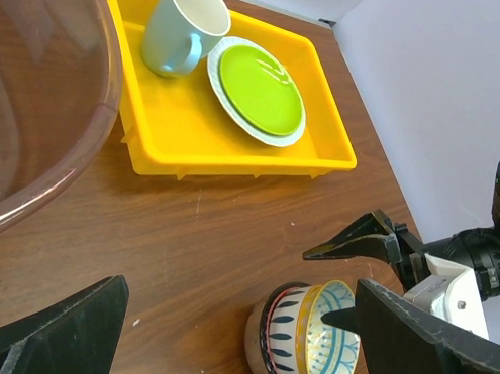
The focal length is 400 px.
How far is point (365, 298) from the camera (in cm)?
13.4
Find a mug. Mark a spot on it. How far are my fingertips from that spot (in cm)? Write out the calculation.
Where the fingertips would meet: at (239, 285), depth ≈ 14.8 cm
Mug: at (190, 20), depth ≈ 42.7 cm
Ahead = object depth − fingertip depth = 42.7 − 14.8 = 27.9 cm
Right of the fingertips ≈ -6.9 cm
Down from the fingertips ≈ -24.3 cm
Straight-line distance = √(ahead² + right² + down²) = √(27.9² + (-6.9)² + (-24.3)²) = 37.6 cm
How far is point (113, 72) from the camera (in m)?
0.27
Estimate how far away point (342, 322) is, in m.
0.38
